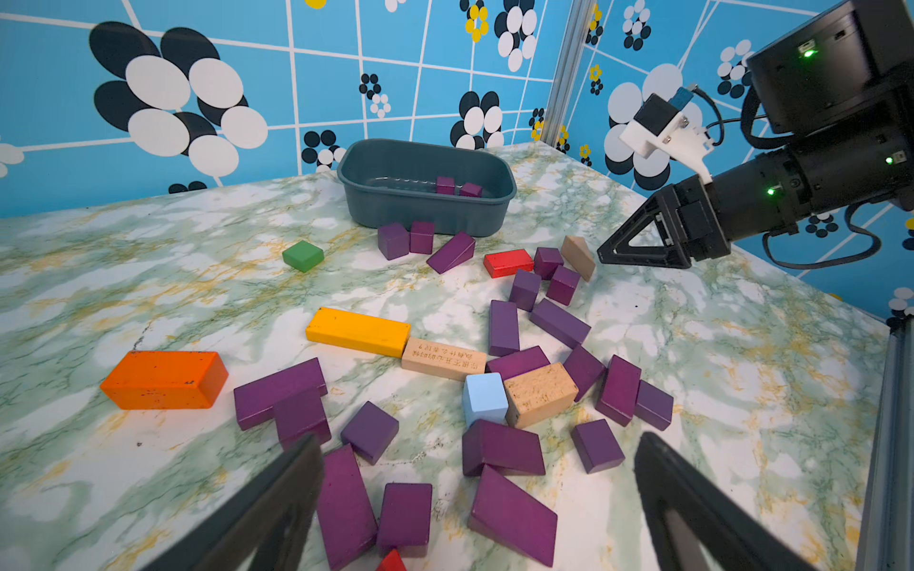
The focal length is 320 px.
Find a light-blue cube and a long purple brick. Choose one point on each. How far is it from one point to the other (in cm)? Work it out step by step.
Light-blue cube: at (483, 389), depth ≈ 25.9 cm
Long purple brick: at (344, 504), depth ≈ 20.2 cm
Gap in the image plane ≈ 10.3 cm
Depth gap = 25.9 − 20.2 = 5.7 cm
Straight-line distance = √(gap in the image plane² + depth gap²) = √(10.3² + 5.7²) = 11.8 cm
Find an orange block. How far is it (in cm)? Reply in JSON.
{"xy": [157, 379], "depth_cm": 22.5}
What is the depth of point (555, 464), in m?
0.252
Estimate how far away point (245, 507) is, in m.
0.067
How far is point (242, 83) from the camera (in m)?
0.432
